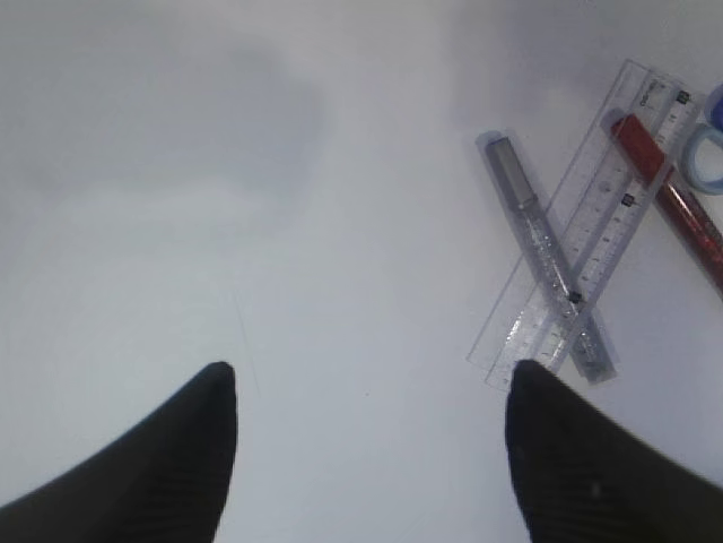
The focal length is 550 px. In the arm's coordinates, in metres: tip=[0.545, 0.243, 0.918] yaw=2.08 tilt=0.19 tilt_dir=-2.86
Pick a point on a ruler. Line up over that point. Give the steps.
Ruler: at (601, 203)
Where the gripper would land: (354, 262)
Offset right in the picture ≈ 0.116 m
Offset up in the picture ≈ 0.029 m
Picture right, in the arm's axes = (cos(yaw), sin(yaw)) = (cos(2.08), sin(2.08)) = (-0.487, 0.873)
Picture up, in the arm's axes = (-sin(yaw), cos(yaw)) = (-0.873, -0.487)
Move = offset right * picture right + offset up * picture up = 0.116 * (-0.487, 0.873) + 0.029 * (-0.873, -0.487) = (-0.082, 0.087) m
Goal = tip + move = (0.545, 0.243) + (-0.082, 0.087) = (0.463, 0.330) m
Distance to move = sqrt((-0.082)^2 + 0.087^2) = 0.120 m
Already lined up (within 0.02 m)? 0.120 >= 0.02, so no
